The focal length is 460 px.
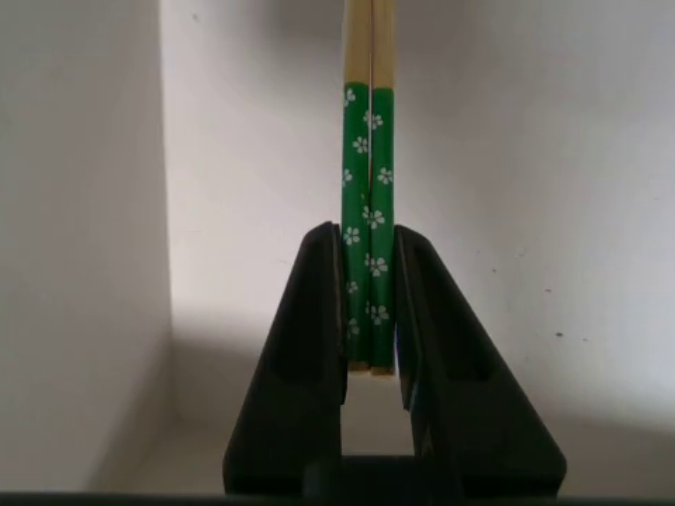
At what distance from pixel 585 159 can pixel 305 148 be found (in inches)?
4.89

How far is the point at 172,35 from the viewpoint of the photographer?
0.684 ft

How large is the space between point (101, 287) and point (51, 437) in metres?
0.06

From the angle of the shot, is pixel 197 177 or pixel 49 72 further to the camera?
pixel 197 177

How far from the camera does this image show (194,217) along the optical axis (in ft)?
0.79

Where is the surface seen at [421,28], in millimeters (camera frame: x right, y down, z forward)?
(35, -94, 191)

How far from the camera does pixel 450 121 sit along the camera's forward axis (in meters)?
0.20

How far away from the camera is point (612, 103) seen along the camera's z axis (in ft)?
0.62

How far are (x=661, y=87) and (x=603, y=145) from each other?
2.9 centimetres

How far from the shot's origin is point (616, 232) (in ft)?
0.68

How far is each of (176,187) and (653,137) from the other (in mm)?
220

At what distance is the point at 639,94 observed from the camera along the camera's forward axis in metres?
0.19

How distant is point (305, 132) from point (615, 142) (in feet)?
0.44

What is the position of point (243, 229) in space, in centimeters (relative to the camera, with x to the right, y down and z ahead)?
(-4.9, -1.2, 24.0)

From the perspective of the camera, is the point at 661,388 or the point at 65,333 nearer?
the point at 65,333

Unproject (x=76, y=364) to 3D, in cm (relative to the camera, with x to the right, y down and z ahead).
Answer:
(-10.7, 4.6, 18.7)

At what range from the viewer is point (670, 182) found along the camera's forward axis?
197 millimetres

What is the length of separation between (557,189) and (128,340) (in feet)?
0.70

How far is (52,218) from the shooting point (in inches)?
6.38

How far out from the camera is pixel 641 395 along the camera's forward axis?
9.22 inches

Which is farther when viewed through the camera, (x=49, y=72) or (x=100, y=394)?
(x=100, y=394)
